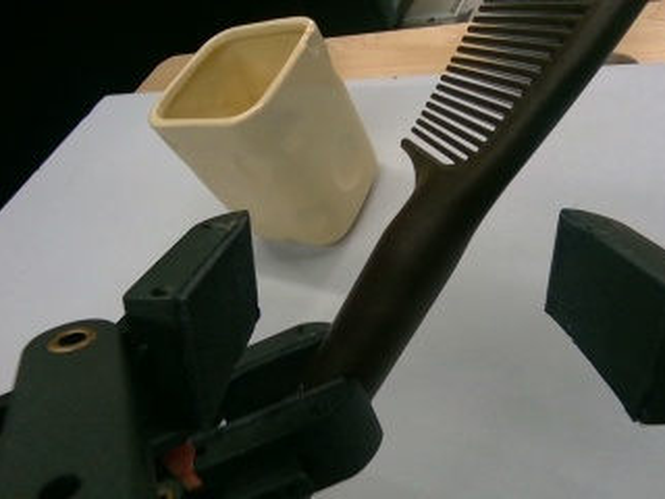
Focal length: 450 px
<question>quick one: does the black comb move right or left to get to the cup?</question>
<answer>Left.</answer>
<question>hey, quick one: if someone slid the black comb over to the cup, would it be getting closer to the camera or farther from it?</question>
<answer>Farther.</answer>
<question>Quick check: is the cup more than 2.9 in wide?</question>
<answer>Yes.</answer>
